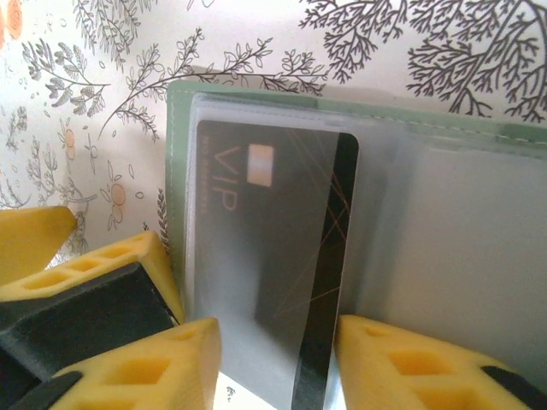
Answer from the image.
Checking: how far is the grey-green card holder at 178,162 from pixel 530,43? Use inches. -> 4.4 inches
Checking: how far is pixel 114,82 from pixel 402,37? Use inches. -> 5.2 inches
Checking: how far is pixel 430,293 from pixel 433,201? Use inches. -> 0.9 inches
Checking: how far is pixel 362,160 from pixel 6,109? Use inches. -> 11.3 inches
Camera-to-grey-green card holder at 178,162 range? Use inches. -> 5.1 inches
